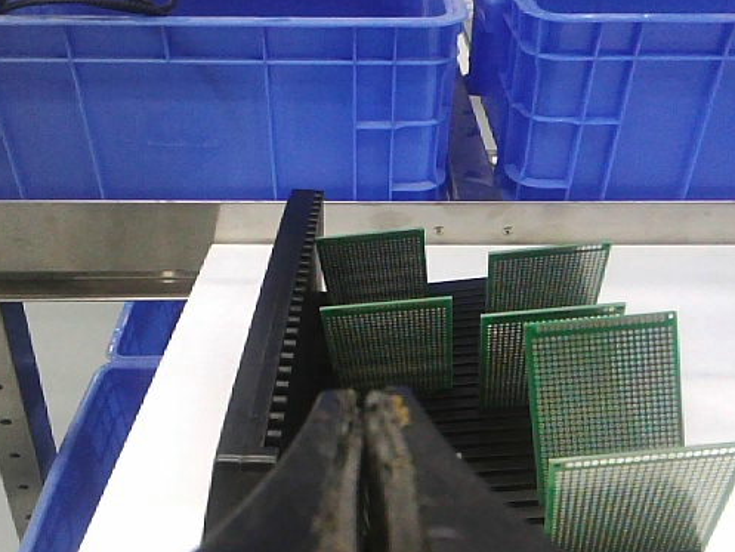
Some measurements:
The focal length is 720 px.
Prompt: How much distance separates the camera from the spot at pixel <200, 43> (inches)? A rough figure will do.
Response: Roughly 20 in.

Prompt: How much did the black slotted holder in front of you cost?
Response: I can't tell what it cost from this photo.

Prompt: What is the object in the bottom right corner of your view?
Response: A green perforated circuit board

Prompt: The rack @ <275, 342> vs the spot at pixel <130, 125>: is the first one farther from the camera?
Response: No.

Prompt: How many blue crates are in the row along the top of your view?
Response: Two

